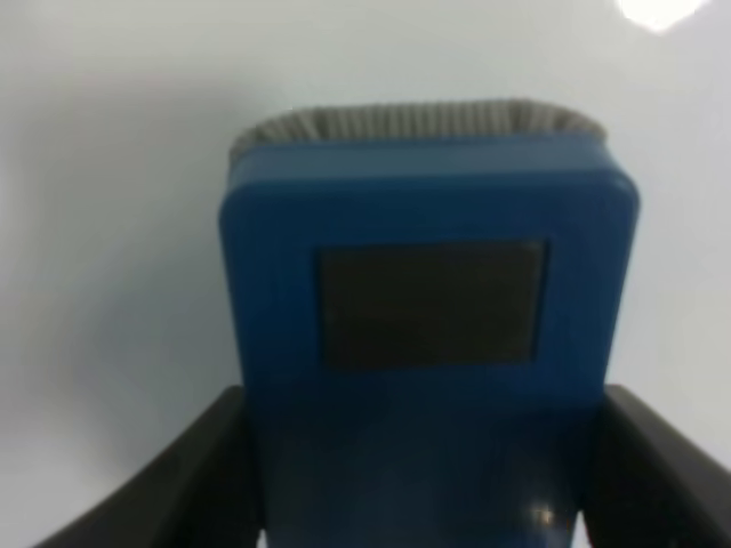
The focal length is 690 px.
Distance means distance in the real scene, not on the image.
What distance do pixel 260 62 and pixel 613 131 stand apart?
0.276 feet

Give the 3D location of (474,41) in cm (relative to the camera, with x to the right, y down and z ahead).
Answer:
(2.4, -5.0, 15.4)

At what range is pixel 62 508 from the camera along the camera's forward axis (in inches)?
6.86

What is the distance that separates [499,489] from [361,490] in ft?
0.073

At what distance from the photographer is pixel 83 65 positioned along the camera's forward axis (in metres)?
0.142

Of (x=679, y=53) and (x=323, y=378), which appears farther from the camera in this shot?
(x=679, y=53)

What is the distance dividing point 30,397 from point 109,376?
0.018 m

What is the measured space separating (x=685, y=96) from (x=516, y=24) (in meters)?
0.047

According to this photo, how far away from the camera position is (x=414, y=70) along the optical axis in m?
0.154

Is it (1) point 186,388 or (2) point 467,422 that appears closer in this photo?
(2) point 467,422

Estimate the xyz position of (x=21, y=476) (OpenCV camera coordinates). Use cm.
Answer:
(-8.3, 5.0, 16.9)

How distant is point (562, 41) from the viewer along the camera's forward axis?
6.18 inches

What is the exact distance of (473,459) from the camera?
0.110 m

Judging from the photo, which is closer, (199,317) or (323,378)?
(323,378)

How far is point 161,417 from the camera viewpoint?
0.171m

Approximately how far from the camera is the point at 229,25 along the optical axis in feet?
0.473

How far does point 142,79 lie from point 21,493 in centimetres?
10.5

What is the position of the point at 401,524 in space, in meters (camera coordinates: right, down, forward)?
(0.006, 0.042, 0.116)

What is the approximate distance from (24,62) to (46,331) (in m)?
0.059

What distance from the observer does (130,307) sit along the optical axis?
16.0cm

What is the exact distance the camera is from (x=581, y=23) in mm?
157
